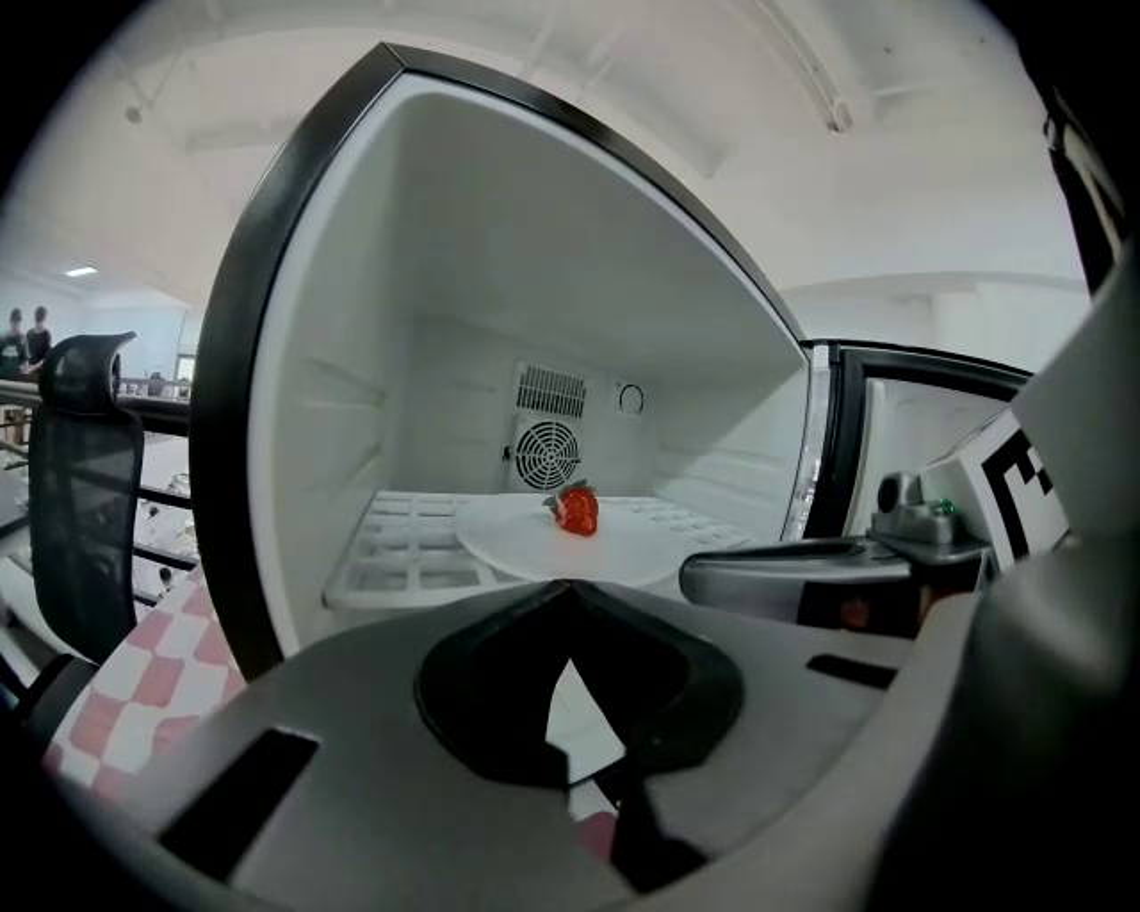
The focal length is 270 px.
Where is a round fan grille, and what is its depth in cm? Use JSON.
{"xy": [540, 449], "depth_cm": 29.5}
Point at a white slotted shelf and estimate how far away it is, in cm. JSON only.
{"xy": [399, 544], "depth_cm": 13.5}
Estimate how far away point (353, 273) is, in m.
0.072
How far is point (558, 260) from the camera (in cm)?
14.9
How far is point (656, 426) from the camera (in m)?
0.382
